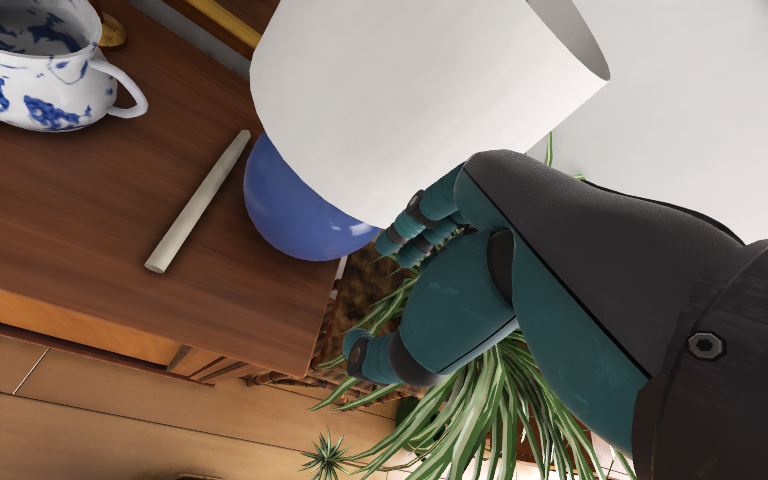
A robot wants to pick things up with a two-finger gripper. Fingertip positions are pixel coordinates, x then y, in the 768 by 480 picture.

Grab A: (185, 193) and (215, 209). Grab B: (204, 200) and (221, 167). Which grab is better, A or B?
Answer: A

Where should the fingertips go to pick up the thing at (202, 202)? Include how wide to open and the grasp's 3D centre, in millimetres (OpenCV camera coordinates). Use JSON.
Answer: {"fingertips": [[192, 185], [221, 199]], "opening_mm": 42, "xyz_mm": [-259, -70, 454]}

